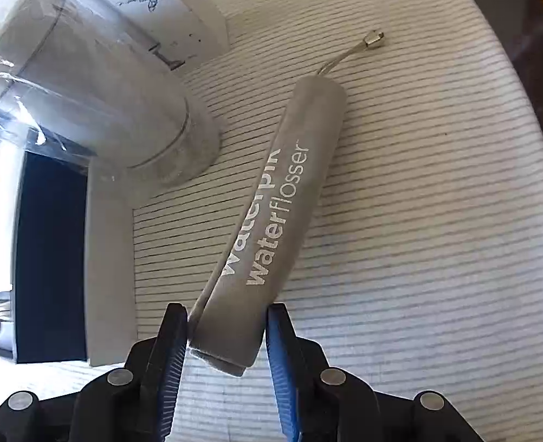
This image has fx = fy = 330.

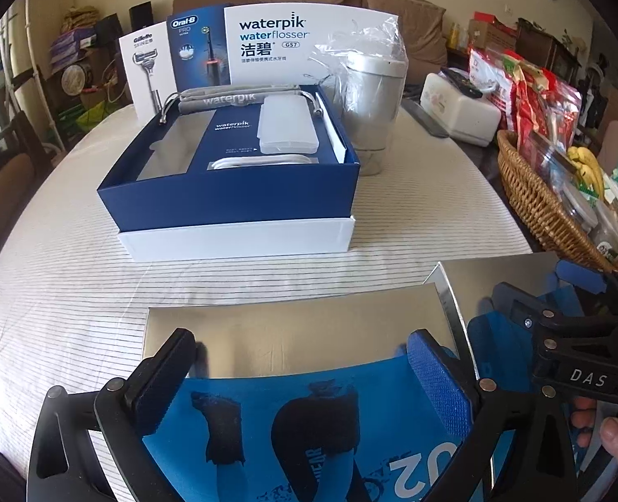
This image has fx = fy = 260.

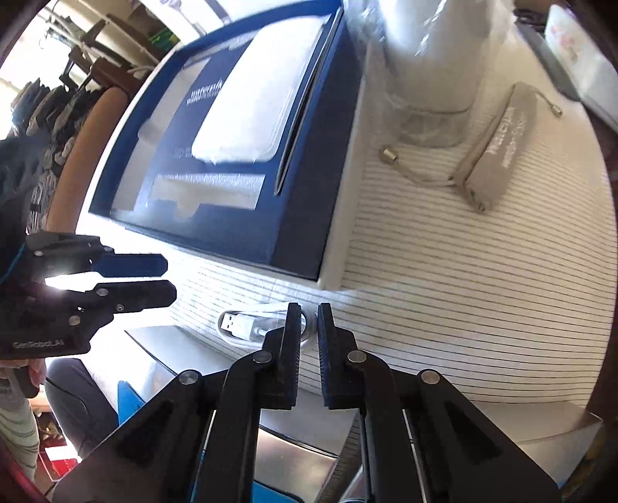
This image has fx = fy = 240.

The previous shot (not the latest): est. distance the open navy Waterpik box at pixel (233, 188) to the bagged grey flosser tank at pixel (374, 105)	17 cm.
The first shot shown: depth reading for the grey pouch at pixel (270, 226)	11 cm.
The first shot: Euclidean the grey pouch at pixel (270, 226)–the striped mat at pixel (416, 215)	6 cm.
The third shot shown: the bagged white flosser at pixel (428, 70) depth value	7 cm.
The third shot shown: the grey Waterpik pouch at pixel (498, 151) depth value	10 cm.
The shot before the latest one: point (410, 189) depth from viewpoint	28 cm.
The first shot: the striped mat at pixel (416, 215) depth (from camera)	12 cm.
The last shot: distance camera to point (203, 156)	9 cm.
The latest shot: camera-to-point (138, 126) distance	15 cm.
